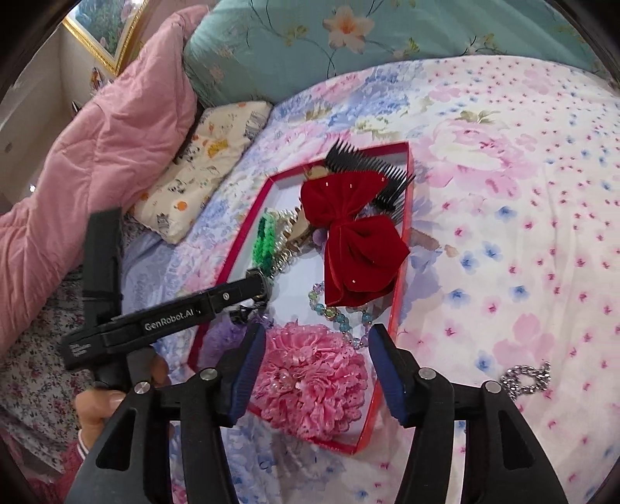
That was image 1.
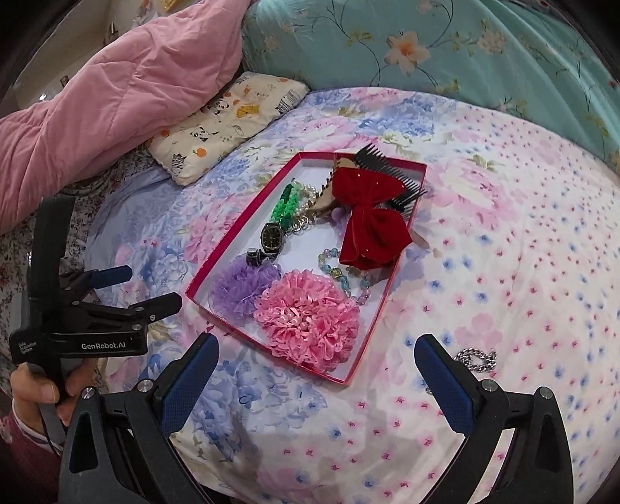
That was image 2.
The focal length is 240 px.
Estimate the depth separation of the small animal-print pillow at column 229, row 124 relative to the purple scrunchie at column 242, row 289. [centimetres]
About 27.8 cm.
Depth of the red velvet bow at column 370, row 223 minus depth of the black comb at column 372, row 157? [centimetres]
About -8.3 cm.
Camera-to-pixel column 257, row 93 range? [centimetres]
About 53.1 cm.
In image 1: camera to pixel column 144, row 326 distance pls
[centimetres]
About 11.4 cm.
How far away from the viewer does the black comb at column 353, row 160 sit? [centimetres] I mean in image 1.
About 25.4 cm.
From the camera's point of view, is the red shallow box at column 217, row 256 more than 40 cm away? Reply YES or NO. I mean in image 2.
NO.
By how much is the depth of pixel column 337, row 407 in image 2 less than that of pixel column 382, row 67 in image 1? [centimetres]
13.6 cm.
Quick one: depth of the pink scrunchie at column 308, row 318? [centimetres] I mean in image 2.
About 19.2 cm.
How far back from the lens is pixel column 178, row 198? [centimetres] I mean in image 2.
About 43.7 cm.
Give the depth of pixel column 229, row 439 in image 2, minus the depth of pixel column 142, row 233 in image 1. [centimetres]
-33.5 cm.
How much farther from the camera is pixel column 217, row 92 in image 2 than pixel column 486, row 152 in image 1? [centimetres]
31.7 cm.
